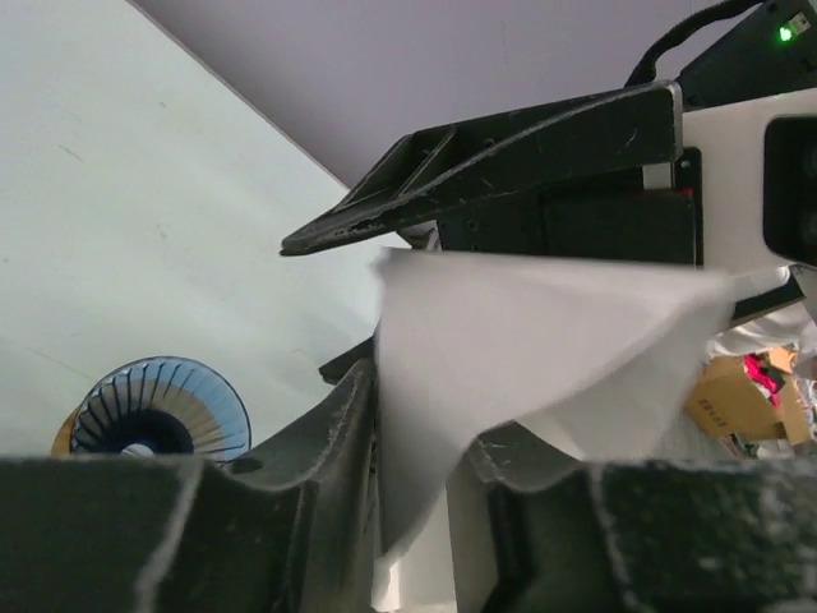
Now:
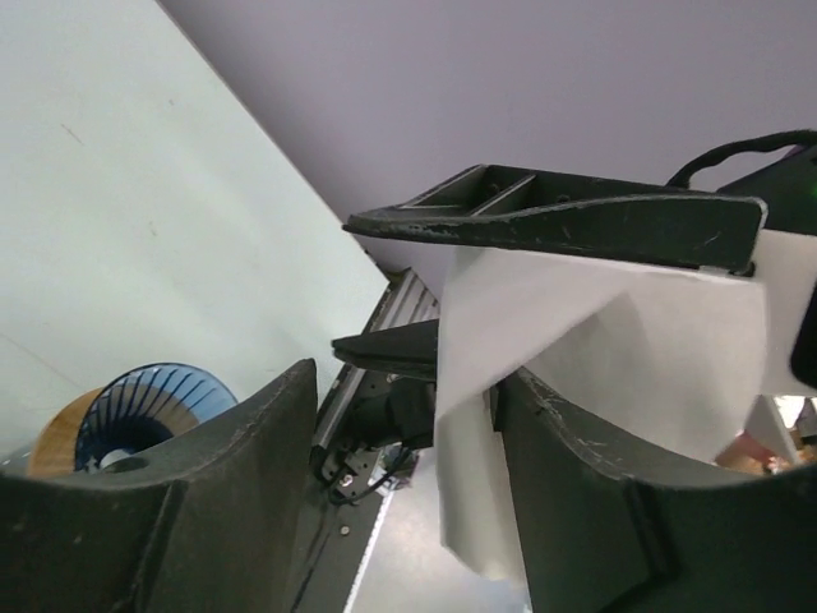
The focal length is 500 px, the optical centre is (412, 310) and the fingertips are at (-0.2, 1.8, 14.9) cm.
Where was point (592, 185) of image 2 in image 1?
[510, 121]
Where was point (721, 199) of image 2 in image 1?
[628, 95]
